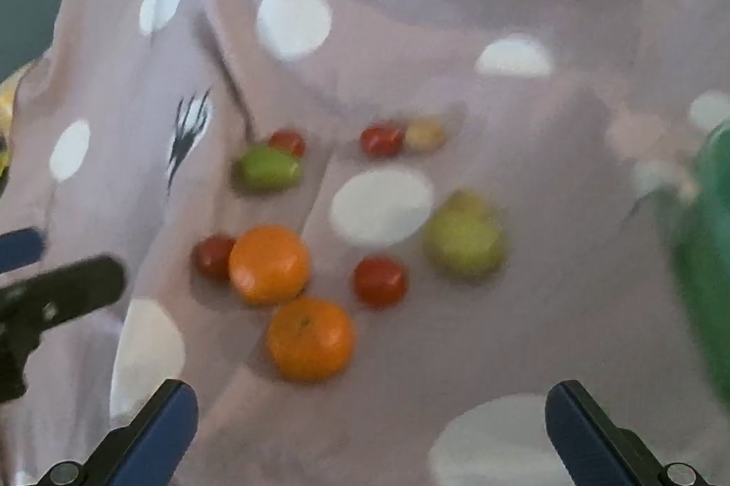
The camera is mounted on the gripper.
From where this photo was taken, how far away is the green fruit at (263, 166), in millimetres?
Roughly 292 millimetres.
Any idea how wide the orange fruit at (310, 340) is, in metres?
Close to 0.042 metres.
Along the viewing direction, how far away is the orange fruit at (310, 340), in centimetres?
I'd say 19.4 centimetres.
